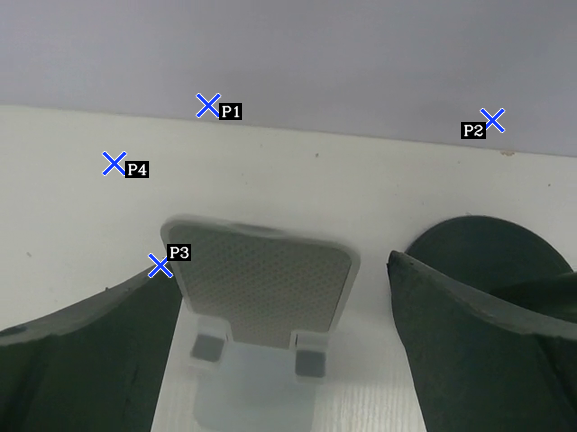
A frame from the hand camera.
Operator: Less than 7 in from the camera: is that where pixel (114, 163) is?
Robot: No
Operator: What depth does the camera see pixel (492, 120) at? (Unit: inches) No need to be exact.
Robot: 9
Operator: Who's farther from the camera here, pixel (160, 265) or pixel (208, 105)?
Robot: pixel (208, 105)
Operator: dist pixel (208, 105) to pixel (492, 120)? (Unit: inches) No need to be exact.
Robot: 7
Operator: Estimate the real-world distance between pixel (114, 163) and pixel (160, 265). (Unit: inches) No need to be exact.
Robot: 6
